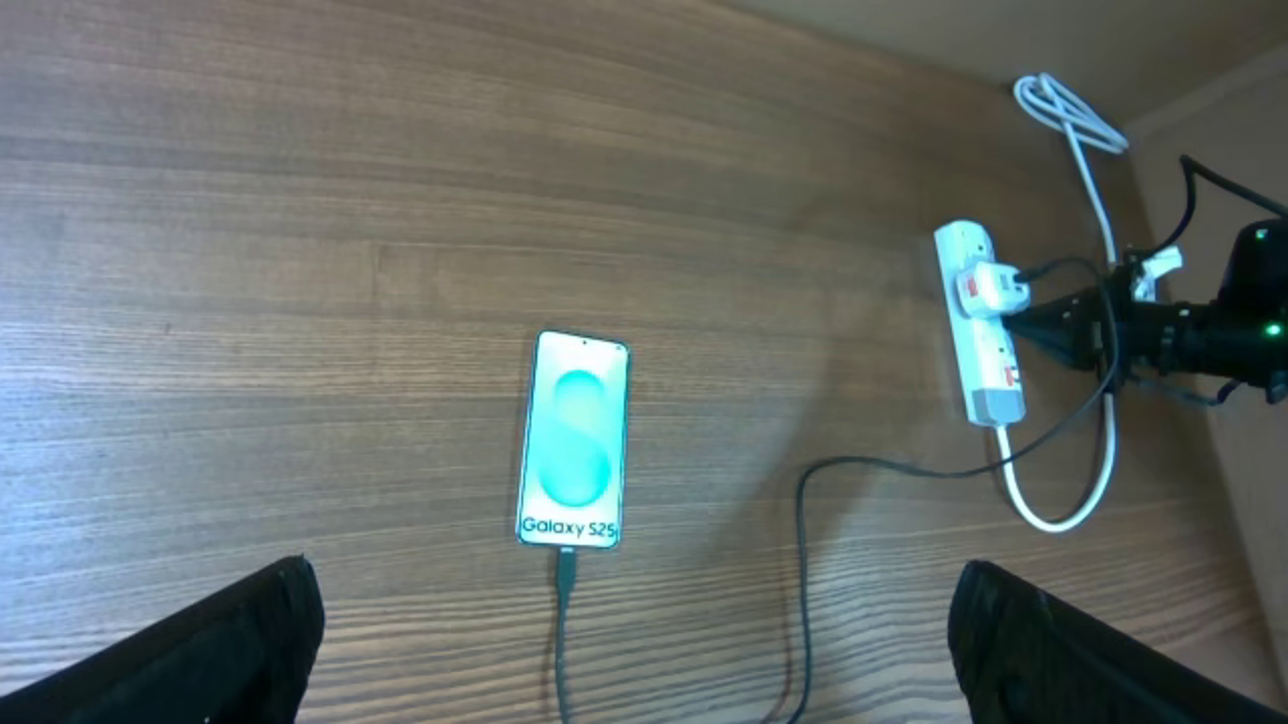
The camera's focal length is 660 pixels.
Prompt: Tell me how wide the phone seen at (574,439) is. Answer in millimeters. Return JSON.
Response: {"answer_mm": 68}

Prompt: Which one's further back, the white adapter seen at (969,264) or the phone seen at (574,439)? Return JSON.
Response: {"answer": "white adapter"}

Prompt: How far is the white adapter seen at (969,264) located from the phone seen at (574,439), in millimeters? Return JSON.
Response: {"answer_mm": 441}

